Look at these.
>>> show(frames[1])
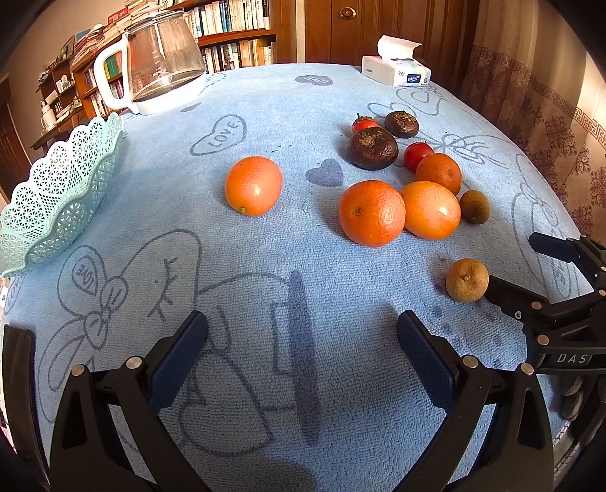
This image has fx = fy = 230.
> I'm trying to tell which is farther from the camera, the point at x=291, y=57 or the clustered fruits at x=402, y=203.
The point at x=291, y=57
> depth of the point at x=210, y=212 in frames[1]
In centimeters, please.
16 centimeters
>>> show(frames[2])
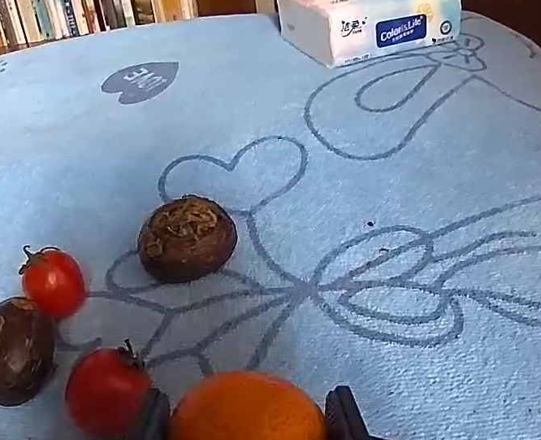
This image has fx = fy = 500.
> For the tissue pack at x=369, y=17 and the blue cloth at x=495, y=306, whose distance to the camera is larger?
The tissue pack
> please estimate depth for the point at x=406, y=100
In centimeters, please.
30 centimeters
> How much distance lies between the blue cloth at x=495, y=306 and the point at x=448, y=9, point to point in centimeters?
28 centimeters
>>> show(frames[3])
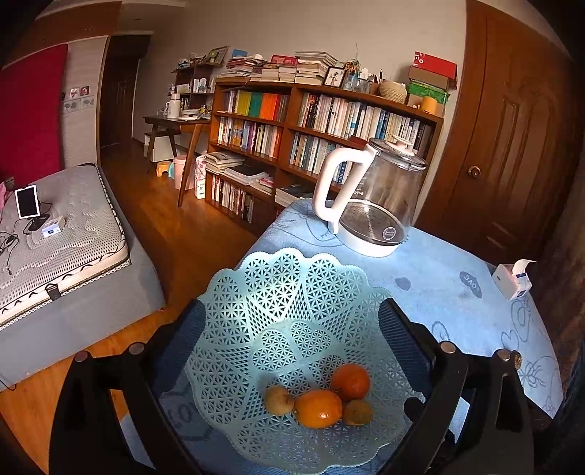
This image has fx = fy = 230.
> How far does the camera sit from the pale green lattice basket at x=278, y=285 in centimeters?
24 centimeters
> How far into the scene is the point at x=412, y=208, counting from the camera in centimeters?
36 centimeters
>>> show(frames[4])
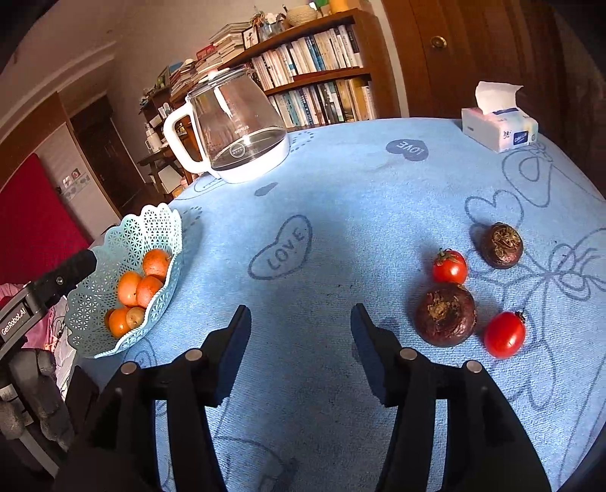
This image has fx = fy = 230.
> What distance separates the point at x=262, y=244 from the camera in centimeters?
24 centimeters
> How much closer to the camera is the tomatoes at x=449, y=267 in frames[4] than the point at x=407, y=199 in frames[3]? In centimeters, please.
21 centimeters
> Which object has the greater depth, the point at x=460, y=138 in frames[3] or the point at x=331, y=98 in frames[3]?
The point at x=331, y=98 in frames[3]
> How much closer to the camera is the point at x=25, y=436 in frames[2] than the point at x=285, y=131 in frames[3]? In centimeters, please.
110 centimeters
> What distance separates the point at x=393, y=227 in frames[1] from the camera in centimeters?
12 centimeters
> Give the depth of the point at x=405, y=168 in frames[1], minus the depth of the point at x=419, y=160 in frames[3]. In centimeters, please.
-13 centimeters
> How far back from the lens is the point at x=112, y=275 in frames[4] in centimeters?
26 centimeters
